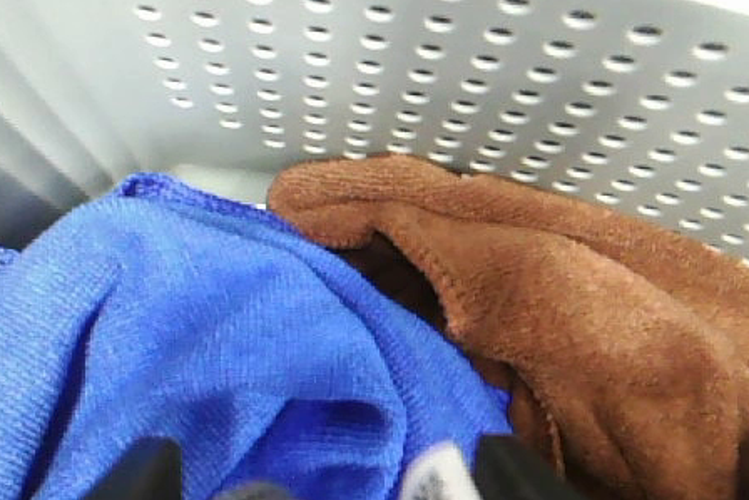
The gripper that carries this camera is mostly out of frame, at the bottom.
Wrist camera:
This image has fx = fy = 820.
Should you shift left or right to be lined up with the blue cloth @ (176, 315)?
left
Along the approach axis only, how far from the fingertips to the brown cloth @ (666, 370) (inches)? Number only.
2.8
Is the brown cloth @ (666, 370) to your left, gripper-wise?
No
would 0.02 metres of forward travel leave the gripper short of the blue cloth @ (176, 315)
Yes
